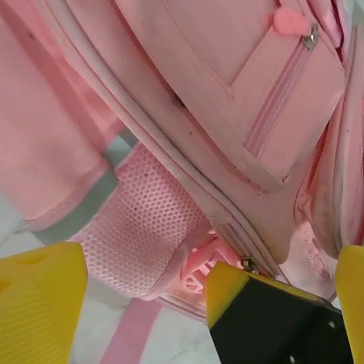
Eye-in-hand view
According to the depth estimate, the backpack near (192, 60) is 15 centimeters from the camera.
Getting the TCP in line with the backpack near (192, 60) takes 1 centimeter left and 3 centimeters up.
